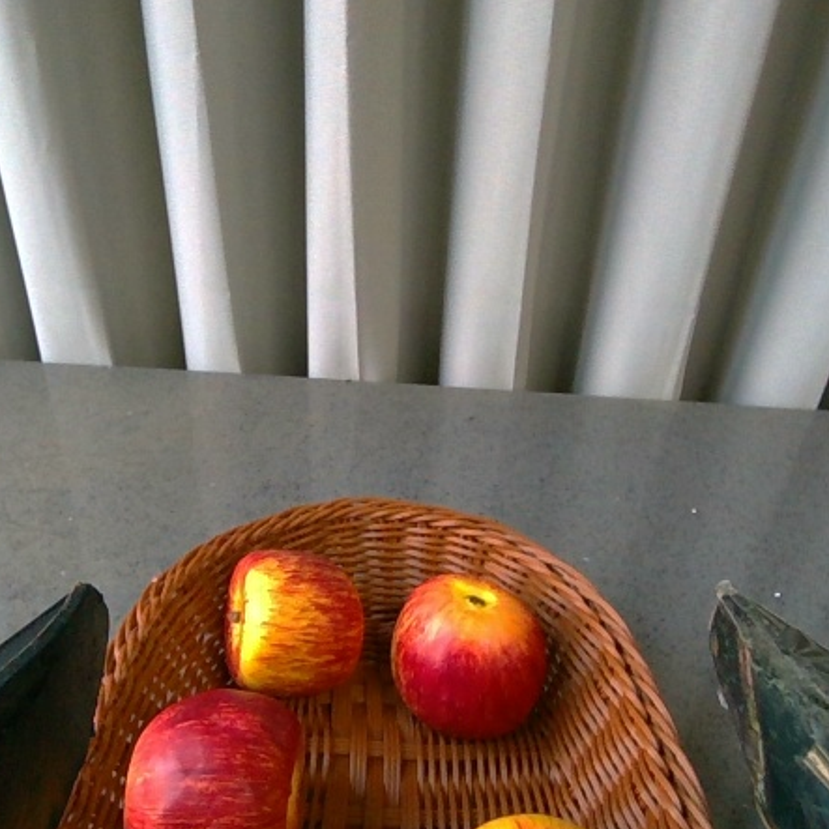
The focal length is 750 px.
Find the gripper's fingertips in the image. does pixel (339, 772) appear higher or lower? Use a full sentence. In the image, pixel (339, 772) appears lower than the gripper's fingertips.
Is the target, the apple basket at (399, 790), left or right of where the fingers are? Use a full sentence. Compared with the jaws, the apple basket at (399, 790) is off to the right.
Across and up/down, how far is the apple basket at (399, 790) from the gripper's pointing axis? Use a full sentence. The sideways and vertical offset from the gripper's axis to the apple basket at (399, 790) is 2.0 cm right and 22.0 cm down.
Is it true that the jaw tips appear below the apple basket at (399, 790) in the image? No.
